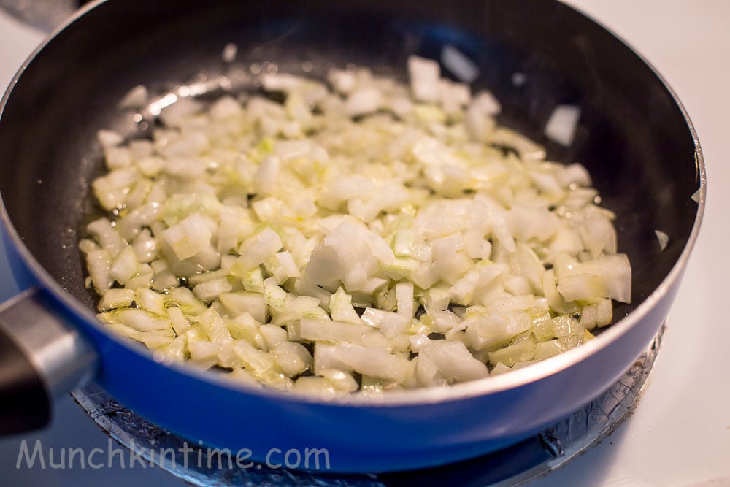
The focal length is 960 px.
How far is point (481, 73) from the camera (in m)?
0.397
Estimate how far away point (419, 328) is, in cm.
30.4
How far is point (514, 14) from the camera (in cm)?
37.9
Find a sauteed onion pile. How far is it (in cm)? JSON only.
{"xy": [351, 236], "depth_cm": 30.1}
